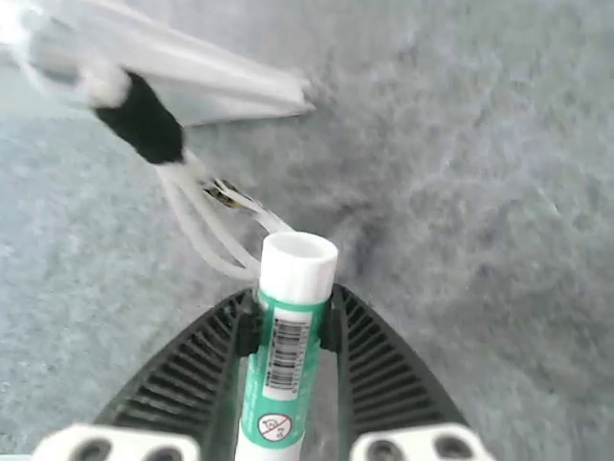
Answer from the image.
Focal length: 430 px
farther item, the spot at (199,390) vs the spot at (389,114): The spot at (389,114)
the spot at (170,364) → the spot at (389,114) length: 8 inches
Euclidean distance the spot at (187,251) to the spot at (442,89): 8 inches
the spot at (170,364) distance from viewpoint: 4 inches
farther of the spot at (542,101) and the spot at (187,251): The spot at (187,251)
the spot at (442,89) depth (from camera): 10 inches
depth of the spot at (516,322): 8 inches
